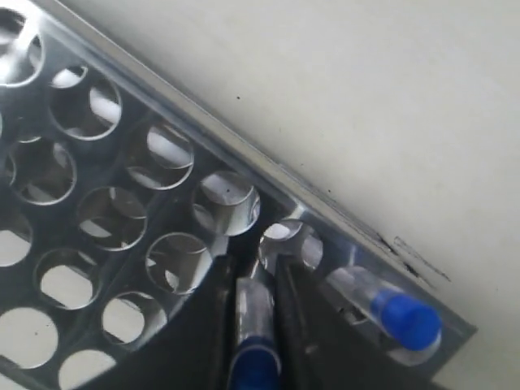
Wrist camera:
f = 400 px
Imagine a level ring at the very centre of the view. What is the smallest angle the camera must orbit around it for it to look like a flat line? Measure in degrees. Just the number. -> 76
